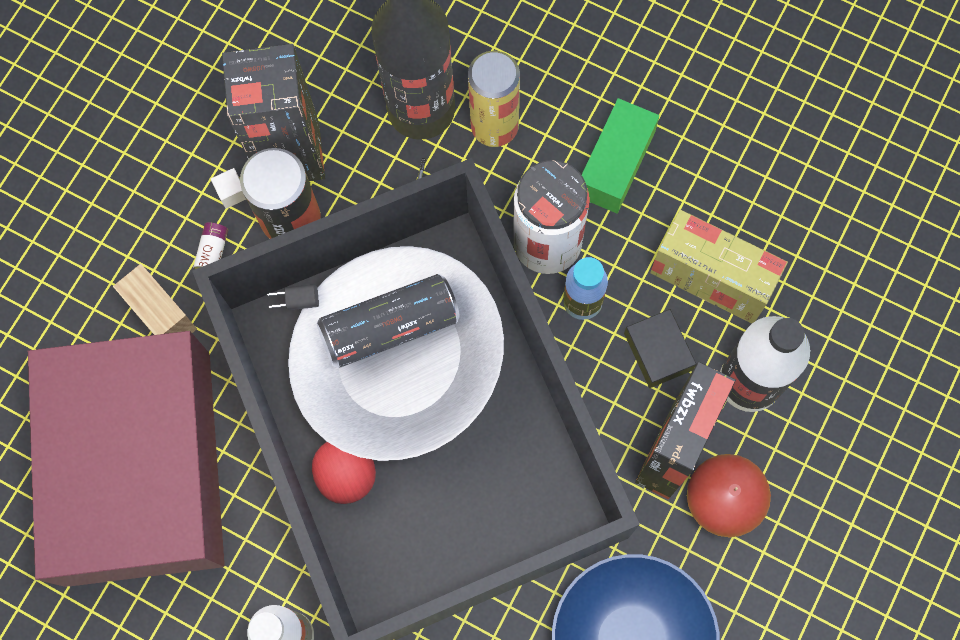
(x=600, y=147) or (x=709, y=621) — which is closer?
(x=709, y=621)

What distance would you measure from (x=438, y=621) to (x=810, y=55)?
0.744 m

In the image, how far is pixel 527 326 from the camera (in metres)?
1.361

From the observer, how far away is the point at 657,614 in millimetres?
1340

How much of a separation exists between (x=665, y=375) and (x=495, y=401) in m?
0.178

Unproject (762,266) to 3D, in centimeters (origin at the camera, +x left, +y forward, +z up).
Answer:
(-28.6, 135.7, 5.4)

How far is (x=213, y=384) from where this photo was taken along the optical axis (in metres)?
1.415

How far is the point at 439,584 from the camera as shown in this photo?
1.353m

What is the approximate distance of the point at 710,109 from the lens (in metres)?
1.489

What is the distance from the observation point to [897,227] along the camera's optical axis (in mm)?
1448

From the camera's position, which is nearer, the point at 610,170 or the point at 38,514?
the point at 38,514

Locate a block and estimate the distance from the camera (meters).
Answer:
(152, 303), 1.384 meters

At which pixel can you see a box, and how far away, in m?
[659, 348], 1.388 m

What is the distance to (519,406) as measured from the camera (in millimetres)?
1400

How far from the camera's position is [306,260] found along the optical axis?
1.391 m

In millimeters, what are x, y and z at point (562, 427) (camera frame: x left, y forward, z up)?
(-86, 1393, -112)

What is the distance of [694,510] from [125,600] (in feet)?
1.900

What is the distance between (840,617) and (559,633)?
11.21 inches
